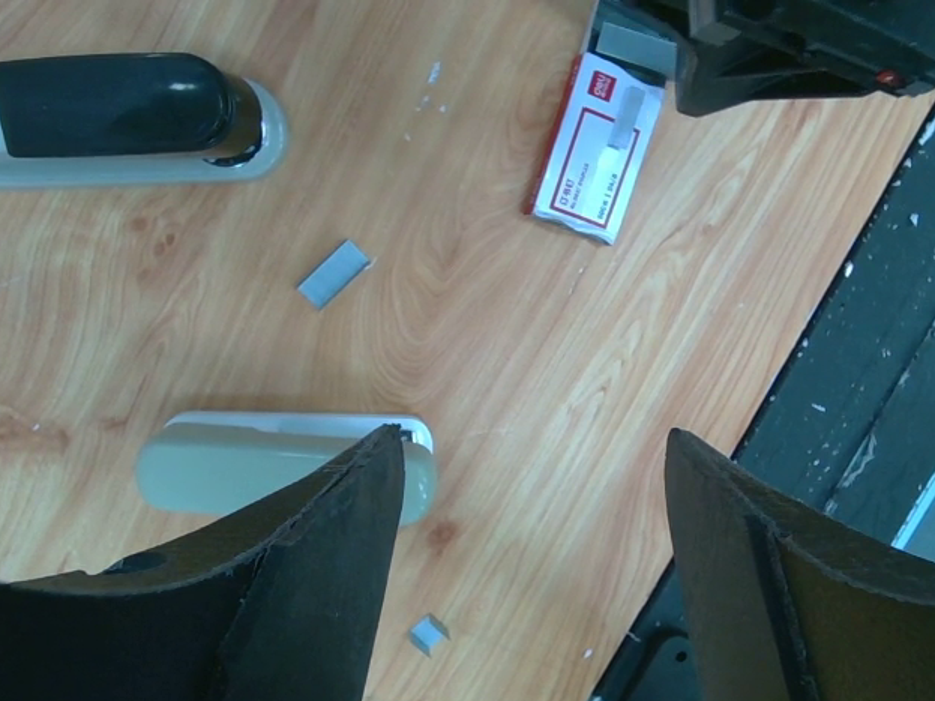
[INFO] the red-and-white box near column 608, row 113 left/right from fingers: right by 29 mm
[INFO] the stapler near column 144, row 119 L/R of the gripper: left
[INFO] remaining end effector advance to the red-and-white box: 165 mm
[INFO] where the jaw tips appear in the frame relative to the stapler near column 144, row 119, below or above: below
